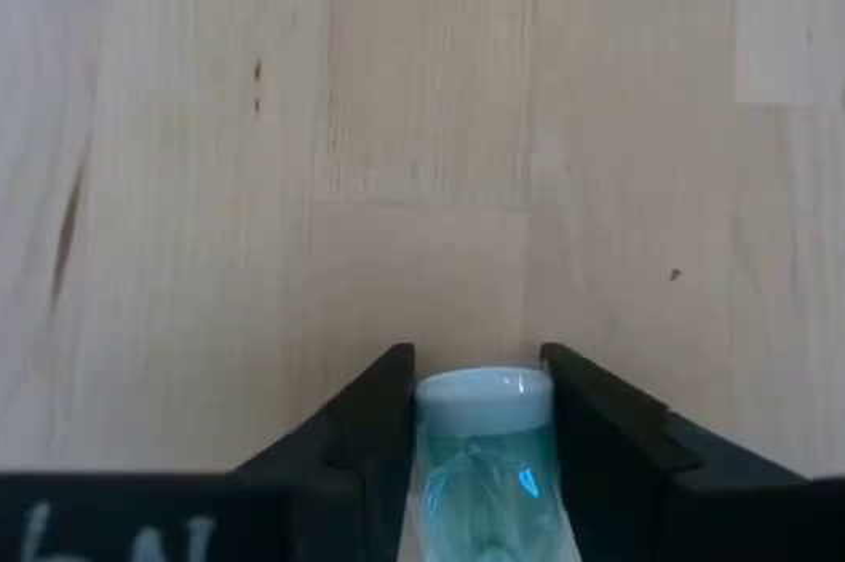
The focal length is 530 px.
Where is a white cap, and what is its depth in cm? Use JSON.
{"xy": [487, 399], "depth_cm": 10.3}
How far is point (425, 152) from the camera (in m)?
0.112
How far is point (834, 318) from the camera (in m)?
0.115
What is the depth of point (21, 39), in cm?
10.8
